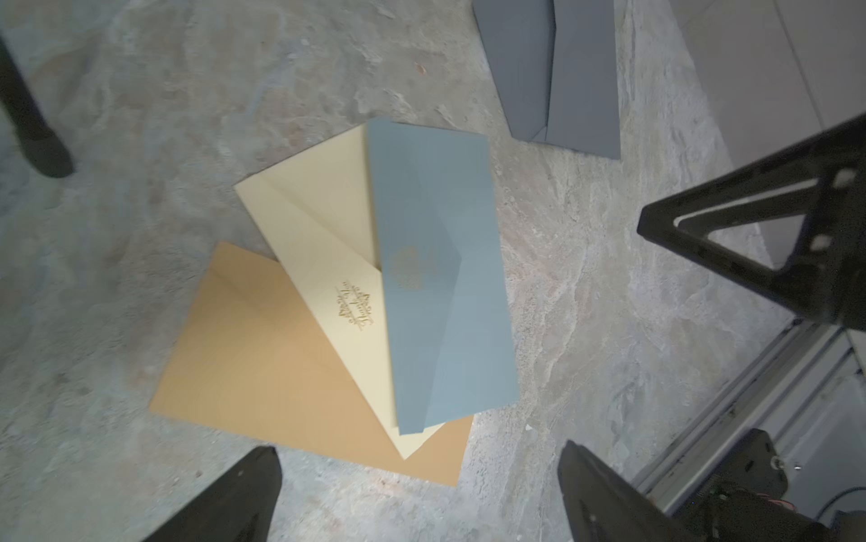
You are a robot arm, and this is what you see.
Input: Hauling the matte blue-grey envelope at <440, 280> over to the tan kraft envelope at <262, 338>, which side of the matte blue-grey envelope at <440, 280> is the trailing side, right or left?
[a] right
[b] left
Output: [a]
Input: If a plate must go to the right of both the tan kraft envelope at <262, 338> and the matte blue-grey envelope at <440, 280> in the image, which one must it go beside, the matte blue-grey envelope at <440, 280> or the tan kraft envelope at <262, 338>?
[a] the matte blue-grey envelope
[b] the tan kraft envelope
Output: [a]
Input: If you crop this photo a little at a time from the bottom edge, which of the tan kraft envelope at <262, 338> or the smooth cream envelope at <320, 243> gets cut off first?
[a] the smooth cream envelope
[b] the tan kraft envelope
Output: [b]
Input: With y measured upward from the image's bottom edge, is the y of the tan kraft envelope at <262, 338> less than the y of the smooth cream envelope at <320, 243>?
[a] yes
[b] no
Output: [a]
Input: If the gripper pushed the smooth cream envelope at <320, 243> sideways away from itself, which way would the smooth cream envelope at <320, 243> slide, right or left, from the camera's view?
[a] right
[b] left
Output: [b]
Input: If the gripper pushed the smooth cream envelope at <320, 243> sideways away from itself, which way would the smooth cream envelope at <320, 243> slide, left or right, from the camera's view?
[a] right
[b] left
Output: [b]
